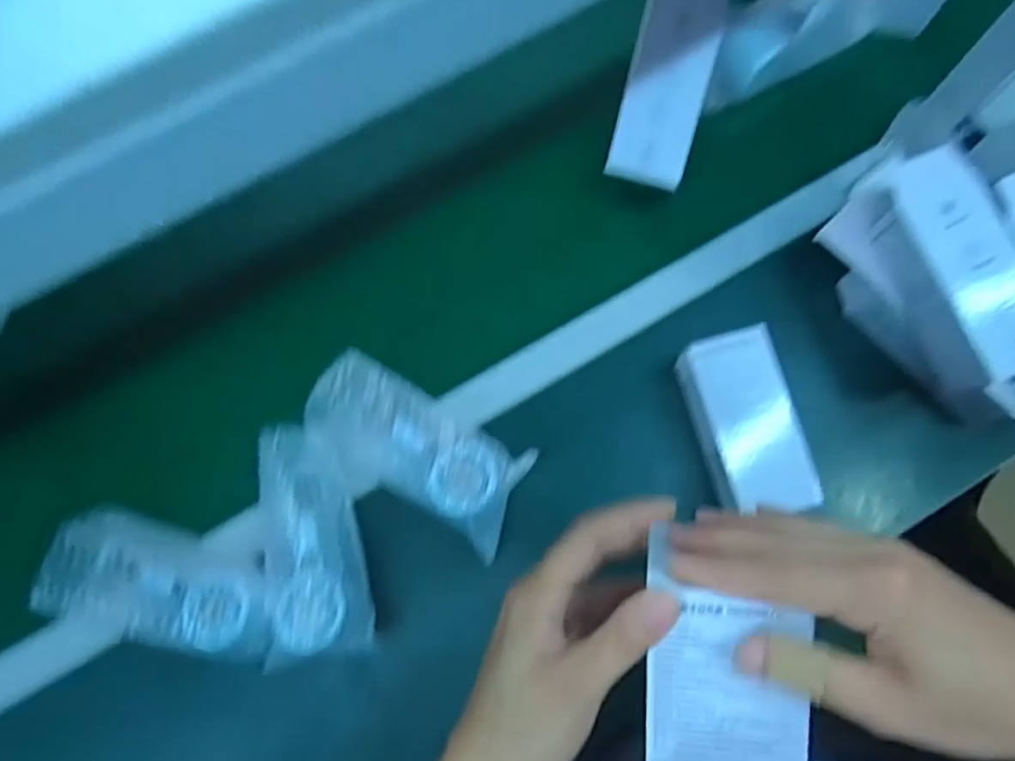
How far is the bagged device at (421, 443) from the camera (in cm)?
56.8
